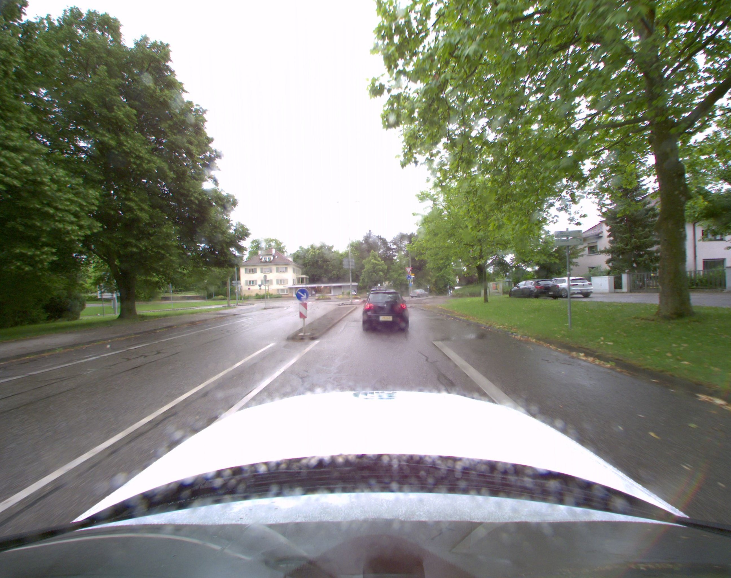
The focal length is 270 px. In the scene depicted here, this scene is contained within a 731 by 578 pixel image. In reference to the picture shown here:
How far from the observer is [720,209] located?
16537 mm

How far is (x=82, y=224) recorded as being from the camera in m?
10.8

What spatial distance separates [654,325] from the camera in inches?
285

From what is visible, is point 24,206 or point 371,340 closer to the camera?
point 371,340

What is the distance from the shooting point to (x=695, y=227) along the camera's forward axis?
24.2 metres

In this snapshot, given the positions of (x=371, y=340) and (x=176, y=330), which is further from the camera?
(x=176, y=330)

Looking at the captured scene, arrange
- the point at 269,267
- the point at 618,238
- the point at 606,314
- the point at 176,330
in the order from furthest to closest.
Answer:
the point at 269,267 → the point at 618,238 → the point at 176,330 → the point at 606,314

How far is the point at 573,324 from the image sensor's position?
28.6ft

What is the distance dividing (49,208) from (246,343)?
908 cm

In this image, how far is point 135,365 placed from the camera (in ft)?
19.9

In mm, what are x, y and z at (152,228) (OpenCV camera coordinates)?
(-11897, -3170, 14955)

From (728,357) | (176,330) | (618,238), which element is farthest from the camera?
(618,238)

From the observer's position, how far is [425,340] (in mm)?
8024

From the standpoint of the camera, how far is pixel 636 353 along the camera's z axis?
5357mm

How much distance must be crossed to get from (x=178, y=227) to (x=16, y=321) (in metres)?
15.7

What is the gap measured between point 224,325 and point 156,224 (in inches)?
282

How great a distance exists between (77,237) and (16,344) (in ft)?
13.6

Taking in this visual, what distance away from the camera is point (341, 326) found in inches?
430

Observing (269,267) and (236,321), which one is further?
(269,267)

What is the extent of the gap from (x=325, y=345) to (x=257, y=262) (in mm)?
71643

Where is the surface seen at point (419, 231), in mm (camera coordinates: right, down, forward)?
(3556, -4068, 20021)

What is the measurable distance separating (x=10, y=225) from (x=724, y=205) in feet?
116

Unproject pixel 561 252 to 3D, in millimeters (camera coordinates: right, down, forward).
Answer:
(22293, -3975, 31867)
